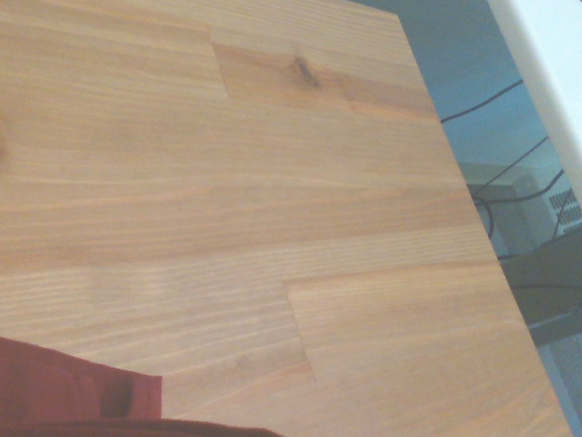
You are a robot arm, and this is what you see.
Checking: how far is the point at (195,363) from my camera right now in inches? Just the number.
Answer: 10.6
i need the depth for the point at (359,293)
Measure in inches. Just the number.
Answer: 13.9
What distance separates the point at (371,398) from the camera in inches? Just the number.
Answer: 12.9
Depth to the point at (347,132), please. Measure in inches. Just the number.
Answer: 15.9
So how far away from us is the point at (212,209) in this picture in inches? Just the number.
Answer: 12.2
